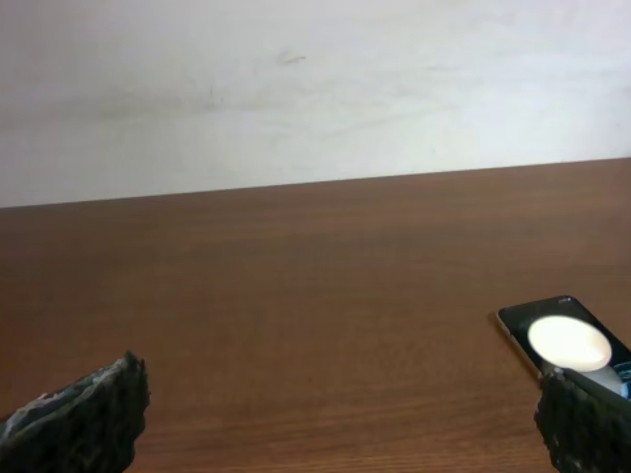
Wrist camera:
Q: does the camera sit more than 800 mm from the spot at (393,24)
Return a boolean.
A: false
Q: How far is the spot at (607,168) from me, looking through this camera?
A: 570 mm
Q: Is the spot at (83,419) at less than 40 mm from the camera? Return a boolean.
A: false
